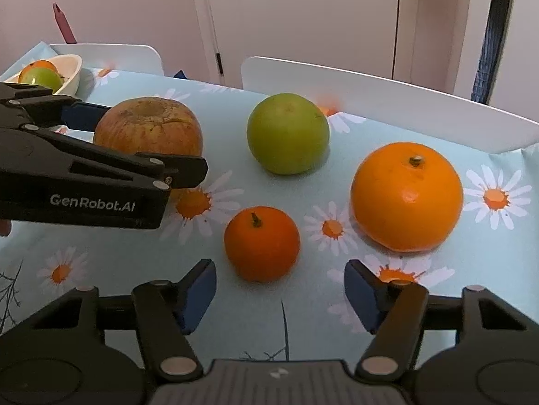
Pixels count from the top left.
(1) Across, is the small round orange tangerine bigger than 2.7 cm? Answer yes or no.
Solution: Yes
(2) From the pale blue daisy-print cloth at pixel (525, 270), how far is the round green fruit at pixel (288, 134)? I need it in centimeters.
Solution: They're about 16.0 cm apart.
(3) The round green fruit — depth? I need it in centimeters.
Solution: The camera is 19.6 cm from the round green fruit.
